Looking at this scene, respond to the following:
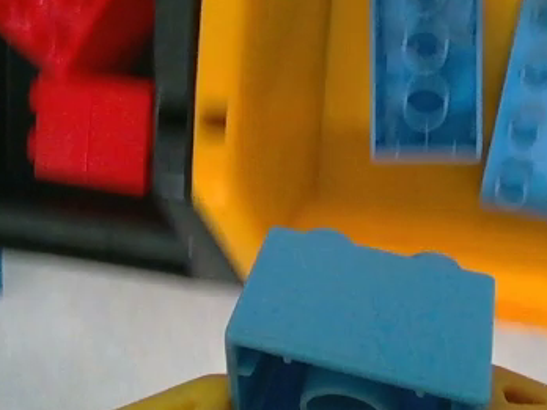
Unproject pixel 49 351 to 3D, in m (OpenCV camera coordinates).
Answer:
(-0.089, 0.058, 0.260)

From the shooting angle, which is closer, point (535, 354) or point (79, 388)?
point (535, 354)

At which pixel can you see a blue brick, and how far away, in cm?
[360,344], 7.3 cm

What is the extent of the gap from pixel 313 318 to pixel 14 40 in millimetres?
154

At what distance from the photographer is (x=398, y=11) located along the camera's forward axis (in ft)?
0.562

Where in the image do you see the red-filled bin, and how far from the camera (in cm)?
(178, 109), 13.7 cm

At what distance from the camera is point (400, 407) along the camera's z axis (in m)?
0.088

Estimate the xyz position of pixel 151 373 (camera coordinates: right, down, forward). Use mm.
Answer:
(-46, 65, 248)

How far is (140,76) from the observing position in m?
0.217

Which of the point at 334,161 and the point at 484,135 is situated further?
the point at 334,161

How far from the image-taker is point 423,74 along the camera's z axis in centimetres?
17.2

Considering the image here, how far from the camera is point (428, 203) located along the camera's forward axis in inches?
7.77

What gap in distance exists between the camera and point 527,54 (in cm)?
16.4

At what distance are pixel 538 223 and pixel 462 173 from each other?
1.11 inches

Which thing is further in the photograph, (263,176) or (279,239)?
(263,176)

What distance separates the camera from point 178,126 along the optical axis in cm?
13.8

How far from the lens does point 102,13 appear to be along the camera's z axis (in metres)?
0.185

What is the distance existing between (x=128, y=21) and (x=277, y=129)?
71mm

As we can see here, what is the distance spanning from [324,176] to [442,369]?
0.138 metres
